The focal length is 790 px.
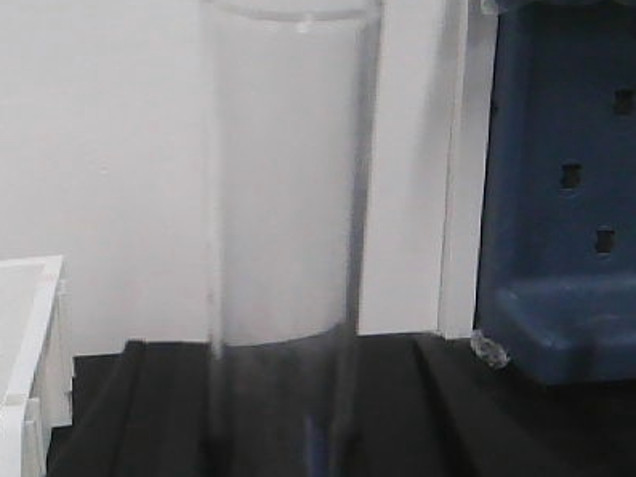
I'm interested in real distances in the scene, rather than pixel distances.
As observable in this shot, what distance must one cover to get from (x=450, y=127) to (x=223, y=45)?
54.5cm

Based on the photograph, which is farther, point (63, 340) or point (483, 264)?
point (483, 264)

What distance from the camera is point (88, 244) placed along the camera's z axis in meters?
0.598

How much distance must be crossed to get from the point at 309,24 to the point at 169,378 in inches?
1.89

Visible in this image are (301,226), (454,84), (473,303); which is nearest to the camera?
(301,226)

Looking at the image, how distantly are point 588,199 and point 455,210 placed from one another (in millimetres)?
102

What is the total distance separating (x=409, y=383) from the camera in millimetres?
103

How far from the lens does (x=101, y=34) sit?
0.543 metres

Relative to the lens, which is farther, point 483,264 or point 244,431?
point 483,264

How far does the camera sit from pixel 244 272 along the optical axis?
96mm

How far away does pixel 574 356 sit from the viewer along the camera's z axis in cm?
57.2

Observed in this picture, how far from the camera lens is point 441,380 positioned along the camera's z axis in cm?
10.1

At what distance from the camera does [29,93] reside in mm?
549

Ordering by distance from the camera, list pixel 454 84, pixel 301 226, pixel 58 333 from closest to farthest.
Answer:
pixel 301 226, pixel 58 333, pixel 454 84

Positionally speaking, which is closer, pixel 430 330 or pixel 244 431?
pixel 244 431

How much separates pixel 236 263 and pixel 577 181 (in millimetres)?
569

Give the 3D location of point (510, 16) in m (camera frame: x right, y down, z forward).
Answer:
(0.136, -0.158, 0.563)

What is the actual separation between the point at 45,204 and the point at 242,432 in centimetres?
52.2

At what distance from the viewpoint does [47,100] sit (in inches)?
21.76

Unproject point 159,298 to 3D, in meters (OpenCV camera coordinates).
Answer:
(-0.126, 0.048, 0.625)

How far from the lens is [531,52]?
574 millimetres

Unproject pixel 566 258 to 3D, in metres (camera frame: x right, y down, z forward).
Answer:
(0.197, 0.015, 0.646)

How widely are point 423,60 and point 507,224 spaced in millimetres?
143
